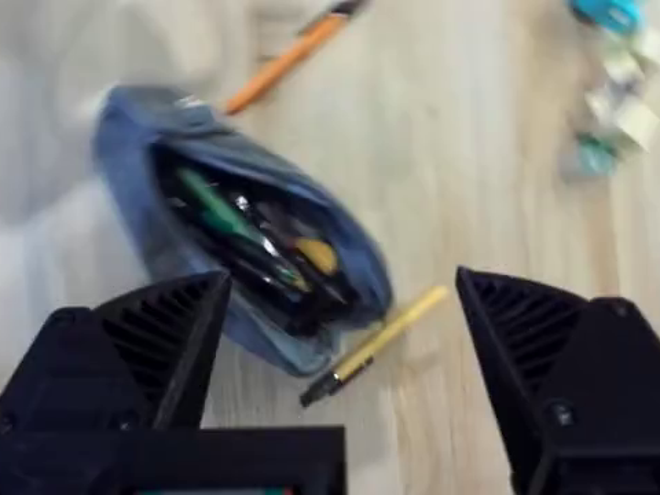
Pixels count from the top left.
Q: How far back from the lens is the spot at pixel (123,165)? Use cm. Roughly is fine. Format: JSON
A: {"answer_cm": 30}
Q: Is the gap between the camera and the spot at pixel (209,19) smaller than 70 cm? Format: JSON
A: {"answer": true}
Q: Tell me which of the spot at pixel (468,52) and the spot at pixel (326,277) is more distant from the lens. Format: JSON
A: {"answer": "spot at pixel (468,52)"}
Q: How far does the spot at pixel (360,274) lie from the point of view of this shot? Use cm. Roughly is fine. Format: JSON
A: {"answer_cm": 34}
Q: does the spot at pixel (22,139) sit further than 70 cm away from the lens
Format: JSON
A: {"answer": false}
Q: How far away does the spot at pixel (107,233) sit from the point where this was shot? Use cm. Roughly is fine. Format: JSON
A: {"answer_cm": 35}
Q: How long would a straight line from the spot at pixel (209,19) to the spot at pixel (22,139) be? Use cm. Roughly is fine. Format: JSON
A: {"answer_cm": 16}
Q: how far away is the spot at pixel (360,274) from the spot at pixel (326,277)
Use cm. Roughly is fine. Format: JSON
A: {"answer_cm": 3}
